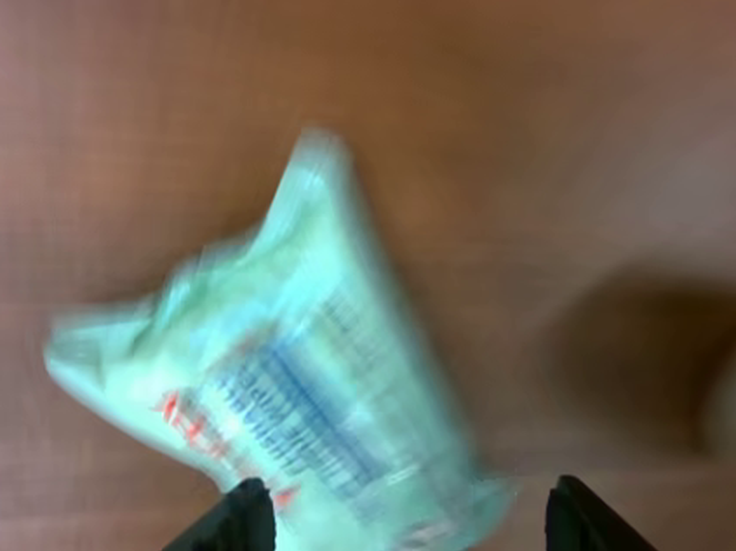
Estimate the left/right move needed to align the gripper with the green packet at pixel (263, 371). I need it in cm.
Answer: 3.6 cm left.
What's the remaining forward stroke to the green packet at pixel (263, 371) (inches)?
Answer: About 1.9 in.
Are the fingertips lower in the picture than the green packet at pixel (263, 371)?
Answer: Yes.
